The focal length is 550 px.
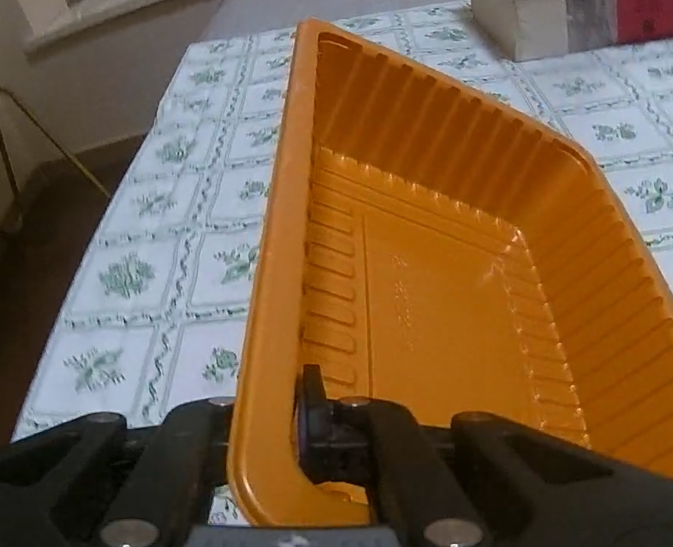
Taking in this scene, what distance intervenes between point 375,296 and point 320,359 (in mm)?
50

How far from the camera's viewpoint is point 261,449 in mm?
102

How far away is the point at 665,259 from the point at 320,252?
213mm

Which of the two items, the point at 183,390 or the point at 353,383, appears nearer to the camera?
the point at 353,383

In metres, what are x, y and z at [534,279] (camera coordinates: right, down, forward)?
(0.111, 0.004, 0.296)

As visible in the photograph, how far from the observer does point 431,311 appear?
0.799ft

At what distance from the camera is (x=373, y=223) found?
27.2cm

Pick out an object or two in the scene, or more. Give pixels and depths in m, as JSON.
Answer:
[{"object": "orange tray", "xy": [426, 246], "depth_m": 0.278}]

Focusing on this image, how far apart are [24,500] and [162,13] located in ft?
4.732

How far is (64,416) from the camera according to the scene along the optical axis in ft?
0.979

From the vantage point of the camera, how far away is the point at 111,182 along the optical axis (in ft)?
4.828

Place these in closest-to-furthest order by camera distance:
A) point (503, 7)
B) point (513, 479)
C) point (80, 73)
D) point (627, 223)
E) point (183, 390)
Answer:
point (513, 479)
point (627, 223)
point (183, 390)
point (503, 7)
point (80, 73)

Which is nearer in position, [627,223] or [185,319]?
[627,223]

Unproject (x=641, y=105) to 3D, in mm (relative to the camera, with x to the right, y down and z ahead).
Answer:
(262, -137, 403)

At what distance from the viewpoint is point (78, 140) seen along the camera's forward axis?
150.8 centimetres

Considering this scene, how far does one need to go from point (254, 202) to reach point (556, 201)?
22.3cm

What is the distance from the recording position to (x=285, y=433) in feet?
0.353

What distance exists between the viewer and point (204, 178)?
451mm
